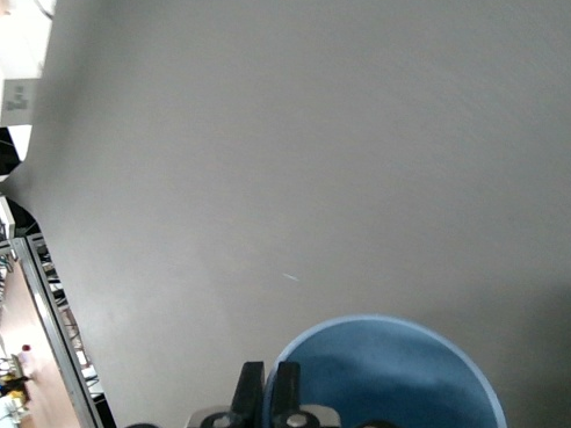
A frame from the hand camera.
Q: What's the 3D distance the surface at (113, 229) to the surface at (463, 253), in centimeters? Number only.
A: 58.1
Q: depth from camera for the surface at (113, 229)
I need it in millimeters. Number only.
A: 698
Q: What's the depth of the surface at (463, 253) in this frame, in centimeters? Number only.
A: 24.4
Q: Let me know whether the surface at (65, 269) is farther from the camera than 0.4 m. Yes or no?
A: Yes
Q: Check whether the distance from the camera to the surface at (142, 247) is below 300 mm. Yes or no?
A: No
